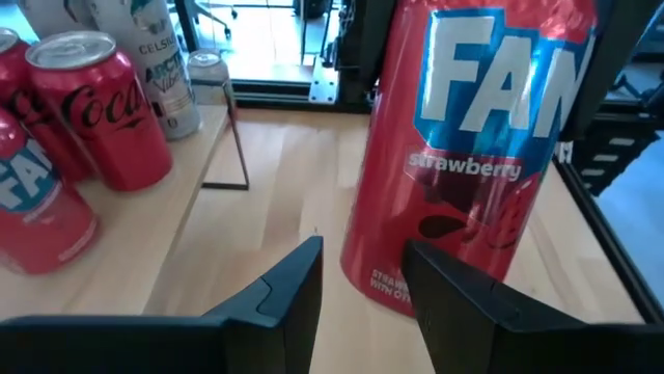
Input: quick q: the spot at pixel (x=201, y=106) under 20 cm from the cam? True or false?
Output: False.
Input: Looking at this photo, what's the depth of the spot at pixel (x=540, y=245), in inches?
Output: 18.1 in.
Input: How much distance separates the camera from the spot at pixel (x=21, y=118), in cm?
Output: 23.9 cm.
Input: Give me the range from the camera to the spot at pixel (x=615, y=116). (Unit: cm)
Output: 63.3 cm.
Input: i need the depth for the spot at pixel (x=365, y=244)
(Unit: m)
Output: 0.117 m.
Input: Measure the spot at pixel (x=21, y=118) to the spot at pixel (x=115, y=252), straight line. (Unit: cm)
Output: 11.6 cm.
